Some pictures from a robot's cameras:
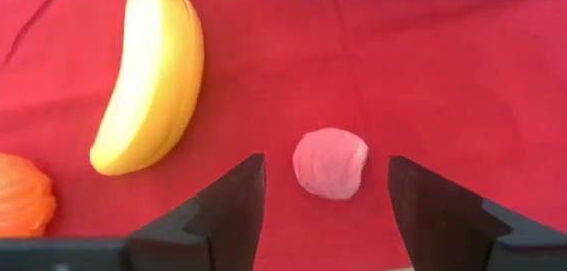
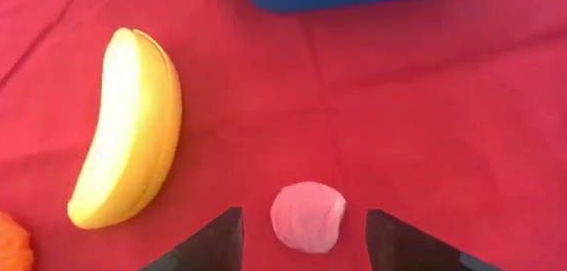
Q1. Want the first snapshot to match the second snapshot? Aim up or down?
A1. Up

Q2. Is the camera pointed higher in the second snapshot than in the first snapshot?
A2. Yes

